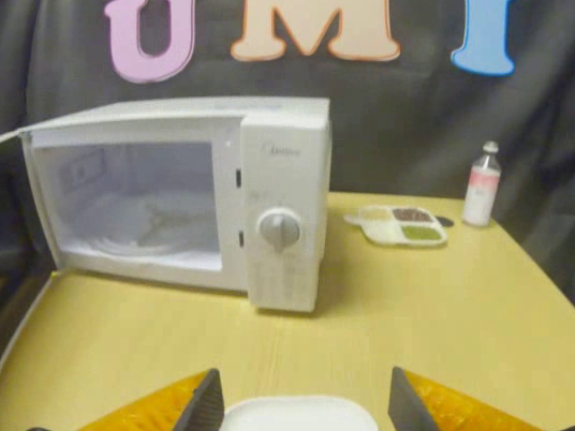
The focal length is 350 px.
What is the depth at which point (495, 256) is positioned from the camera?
0.529 metres

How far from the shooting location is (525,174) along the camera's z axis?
71.7 cm

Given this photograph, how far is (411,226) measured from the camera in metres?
0.614

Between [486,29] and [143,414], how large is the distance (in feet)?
2.830

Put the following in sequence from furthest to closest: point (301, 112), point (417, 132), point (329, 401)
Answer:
point (417, 132) > point (301, 112) > point (329, 401)

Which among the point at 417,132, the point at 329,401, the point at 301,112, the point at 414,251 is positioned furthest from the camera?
the point at 417,132

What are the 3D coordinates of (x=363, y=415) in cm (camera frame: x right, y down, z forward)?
(6.7, 20.9, 26.0)

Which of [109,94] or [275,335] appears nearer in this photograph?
[275,335]

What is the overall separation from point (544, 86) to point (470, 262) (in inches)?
21.04

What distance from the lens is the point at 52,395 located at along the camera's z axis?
25.5 centimetres

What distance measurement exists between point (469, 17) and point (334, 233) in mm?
613

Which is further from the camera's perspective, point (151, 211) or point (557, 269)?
point (557, 269)

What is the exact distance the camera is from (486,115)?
2.149ft

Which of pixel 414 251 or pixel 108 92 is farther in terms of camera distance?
pixel 108 92

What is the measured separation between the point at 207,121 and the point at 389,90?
47.8 centimetres

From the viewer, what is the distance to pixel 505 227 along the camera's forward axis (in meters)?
0.795

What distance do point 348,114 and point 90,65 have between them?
67.5 cm

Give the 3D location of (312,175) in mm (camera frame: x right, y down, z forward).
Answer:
(24, -44, 325)

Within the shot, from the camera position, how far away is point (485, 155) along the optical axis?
59.5 cm

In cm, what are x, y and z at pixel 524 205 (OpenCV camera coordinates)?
(63.0, -4.0, 76.0)

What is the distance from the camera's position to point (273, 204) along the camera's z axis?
34.2 cm

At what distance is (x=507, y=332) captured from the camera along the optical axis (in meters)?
0.353

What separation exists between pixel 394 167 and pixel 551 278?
653 mm
